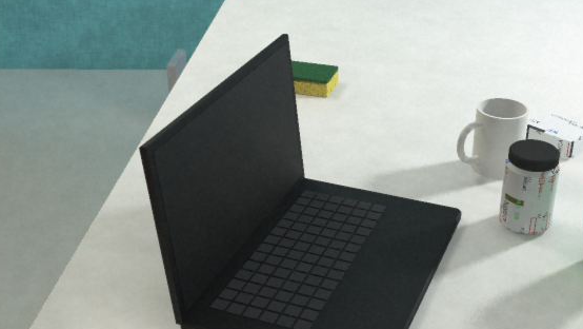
Operator: How far is pixel column 53, row 229 from where the picture was taken?
1) 154.6 centimetres 2) 446.1 centimetres 3) 757.7 centimetres 4) 262.6 centimetres
Robot: 4
Operator: camera to pixel column 325, row 255 distance pls
1) 98.3 centimetres 2) 11.2 centimetres 3) 23.2 centimetres 4) 47.7 centimetres
Robot: 1
Operator: How far is the sponge @ column 314, row 78 from where the picture was taken?
1) 40.1 centimetres 2) 74.8 centimetres 3) 139.6 centimetres 4) 21.5 centimetres
Robot: 3
Operator: From where this photo was taken, how far away is the jar @ column 529, row 187?
1) 303.6 centimetres 2) 174.2 centimetres 3) 99.9 centimetres 4) 57.3 centimetres
Robot: 3
Operator: Given 50 centimetres, is the laptop @ column 284, row 233 nearer the camera than that?
1) No 2) Yes
Robot: 1
Operator: Which is nearest the camera out of pixel column 560, row 66 and pixel column 341, row 223?
1) pixel column 560, row 66 2) pixel column 341, row 223
Robot: 2
Operator: How far does the camera sit from pixel column 149, row 226?
1) 314.8 centimetres 2) 106.9 centimetres 3) 219.6 centimetres 4) 153.2 centimetres
Robot: 2
